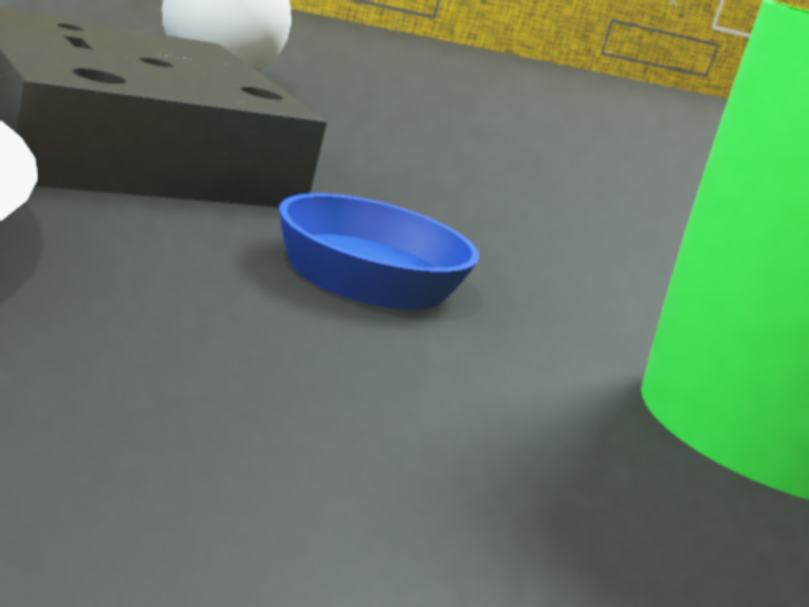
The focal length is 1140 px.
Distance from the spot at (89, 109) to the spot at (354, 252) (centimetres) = 9.9
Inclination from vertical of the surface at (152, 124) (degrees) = 0
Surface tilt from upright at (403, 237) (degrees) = 25
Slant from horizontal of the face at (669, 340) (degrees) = 86
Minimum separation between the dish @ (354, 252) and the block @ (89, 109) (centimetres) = 2.8
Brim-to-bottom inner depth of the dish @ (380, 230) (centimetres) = 1.2
